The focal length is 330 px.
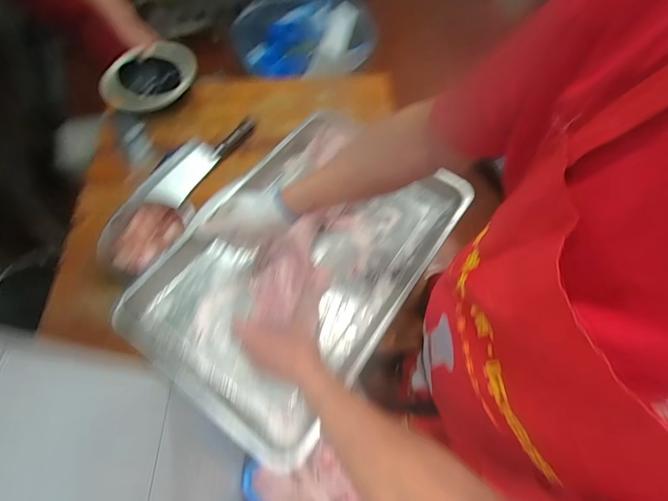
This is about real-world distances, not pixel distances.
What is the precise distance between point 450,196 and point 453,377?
431mm

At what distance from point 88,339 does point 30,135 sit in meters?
1.520

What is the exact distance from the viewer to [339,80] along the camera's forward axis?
0.932 metres

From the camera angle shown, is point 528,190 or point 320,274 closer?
point 528,190

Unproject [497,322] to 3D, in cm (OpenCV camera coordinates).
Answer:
(14.9, 6.5, 29.6)

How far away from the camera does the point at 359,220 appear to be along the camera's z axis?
0.665m

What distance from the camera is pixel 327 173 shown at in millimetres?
471

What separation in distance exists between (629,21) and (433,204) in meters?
0.493

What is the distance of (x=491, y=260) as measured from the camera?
0.311 meters

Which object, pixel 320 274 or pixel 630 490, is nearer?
pixel 630 490

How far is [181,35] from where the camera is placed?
2136mm

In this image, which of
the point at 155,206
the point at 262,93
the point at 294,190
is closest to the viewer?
the point at 294,190

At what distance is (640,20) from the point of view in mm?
186

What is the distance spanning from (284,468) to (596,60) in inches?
21.29

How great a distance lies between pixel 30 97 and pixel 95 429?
1.512 m

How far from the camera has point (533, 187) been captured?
269 mm

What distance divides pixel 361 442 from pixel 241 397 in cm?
28.1

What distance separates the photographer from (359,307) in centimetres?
59.5

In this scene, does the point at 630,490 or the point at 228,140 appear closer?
the point at 630,490

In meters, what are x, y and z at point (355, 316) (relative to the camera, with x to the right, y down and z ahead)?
(0.038, 0.116, 0.575)

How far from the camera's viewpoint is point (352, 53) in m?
1.198

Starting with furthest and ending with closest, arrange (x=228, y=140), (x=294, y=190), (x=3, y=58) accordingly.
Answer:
(x=3, y=58)
(x=228, y=140)
(x=294, y=190)

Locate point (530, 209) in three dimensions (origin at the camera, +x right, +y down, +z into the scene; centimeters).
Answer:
(16.1, -3.4, 26.6)
